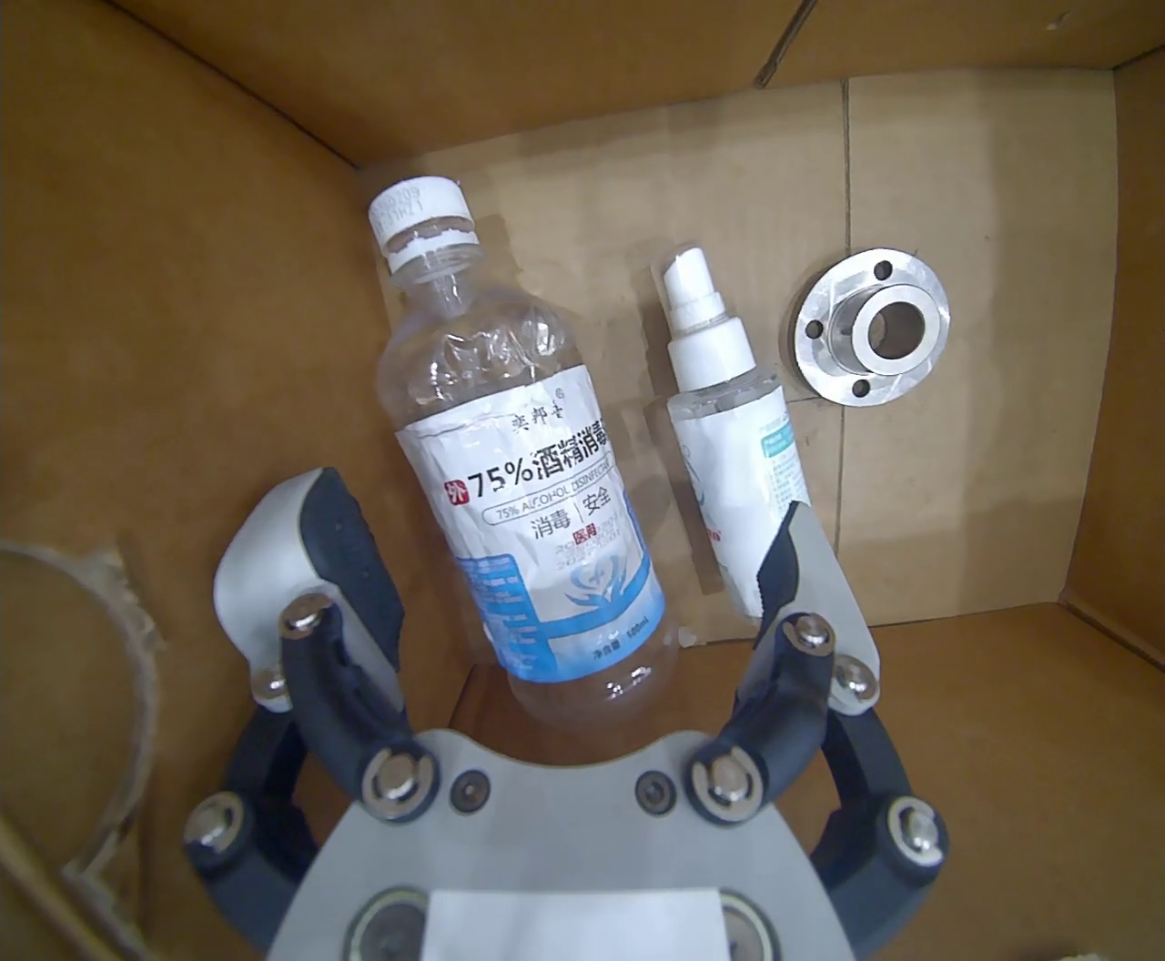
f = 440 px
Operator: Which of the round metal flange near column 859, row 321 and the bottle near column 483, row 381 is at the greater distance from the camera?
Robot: The round metal flange
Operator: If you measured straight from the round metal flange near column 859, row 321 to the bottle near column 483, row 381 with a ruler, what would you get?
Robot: Roughly 0.131 m
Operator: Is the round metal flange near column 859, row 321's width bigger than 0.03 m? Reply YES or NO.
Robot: YES
